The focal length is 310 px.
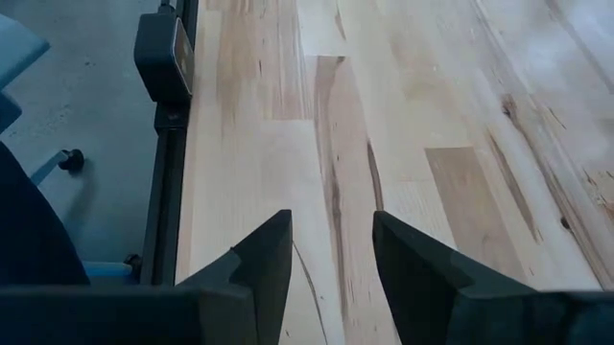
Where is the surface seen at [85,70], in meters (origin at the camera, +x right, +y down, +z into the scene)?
(-0.829, -0.379, 1.170)

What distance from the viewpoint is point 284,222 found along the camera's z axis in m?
0.092

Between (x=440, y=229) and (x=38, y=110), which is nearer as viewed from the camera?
(x=440, y=229)

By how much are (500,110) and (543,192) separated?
0.081m

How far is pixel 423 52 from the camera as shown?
0.308m

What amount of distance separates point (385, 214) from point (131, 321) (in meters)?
0.082

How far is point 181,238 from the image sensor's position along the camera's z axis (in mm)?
197

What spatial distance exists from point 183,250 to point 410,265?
15.7cm

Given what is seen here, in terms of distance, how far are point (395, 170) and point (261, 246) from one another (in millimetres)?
184

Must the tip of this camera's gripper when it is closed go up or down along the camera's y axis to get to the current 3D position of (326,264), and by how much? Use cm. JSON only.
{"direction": "down", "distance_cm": 4.1}

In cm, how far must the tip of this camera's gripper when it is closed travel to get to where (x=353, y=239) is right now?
10.7

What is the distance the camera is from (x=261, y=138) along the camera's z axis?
0.785 ft

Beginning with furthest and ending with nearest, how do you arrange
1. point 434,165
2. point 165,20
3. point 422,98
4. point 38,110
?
1. point 38,110
2. point 422,98
3. point 434,165
4. point 165,20

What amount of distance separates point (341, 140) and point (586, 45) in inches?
12.69

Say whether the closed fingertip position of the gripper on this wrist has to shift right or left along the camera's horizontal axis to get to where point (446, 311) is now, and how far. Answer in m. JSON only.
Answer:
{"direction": "right", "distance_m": 0.018}

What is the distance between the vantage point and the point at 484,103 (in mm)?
284

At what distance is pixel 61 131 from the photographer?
40.99 inches

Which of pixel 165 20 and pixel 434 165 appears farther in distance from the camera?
pixel 434 165

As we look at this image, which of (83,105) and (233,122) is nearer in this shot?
(233,122)

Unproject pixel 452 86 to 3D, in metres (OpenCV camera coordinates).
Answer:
(0.137, -0.079, 0.290)

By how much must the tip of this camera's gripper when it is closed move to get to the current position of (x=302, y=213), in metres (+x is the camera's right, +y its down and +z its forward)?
(-0.012, 0.011, 0.105)

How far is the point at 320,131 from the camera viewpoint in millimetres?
249

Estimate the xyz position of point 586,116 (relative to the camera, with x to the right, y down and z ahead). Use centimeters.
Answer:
(26.5, -5.1, 29.2)

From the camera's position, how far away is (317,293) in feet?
0.626

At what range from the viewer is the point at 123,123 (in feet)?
3.549

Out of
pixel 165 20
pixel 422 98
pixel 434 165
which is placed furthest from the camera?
pixel 422 98

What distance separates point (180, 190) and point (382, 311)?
153 millimetres
